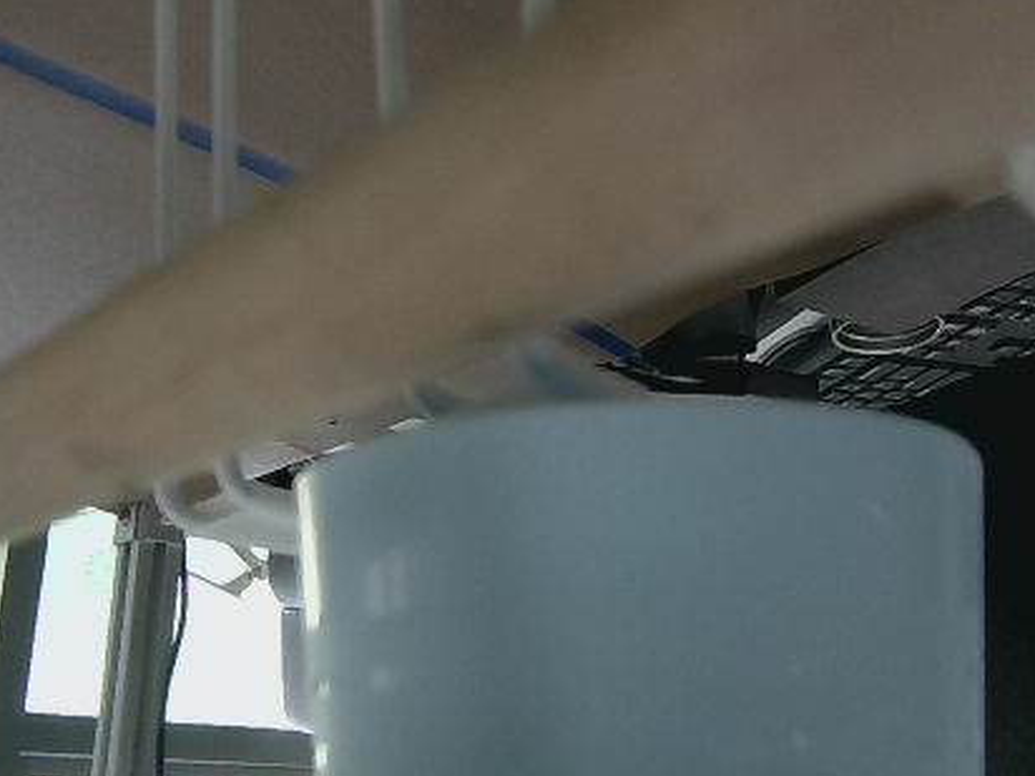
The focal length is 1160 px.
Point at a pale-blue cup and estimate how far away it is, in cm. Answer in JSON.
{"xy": [651, 737], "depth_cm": 10.1}
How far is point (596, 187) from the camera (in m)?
0.055
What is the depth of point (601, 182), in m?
0.055
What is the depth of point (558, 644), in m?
0.102
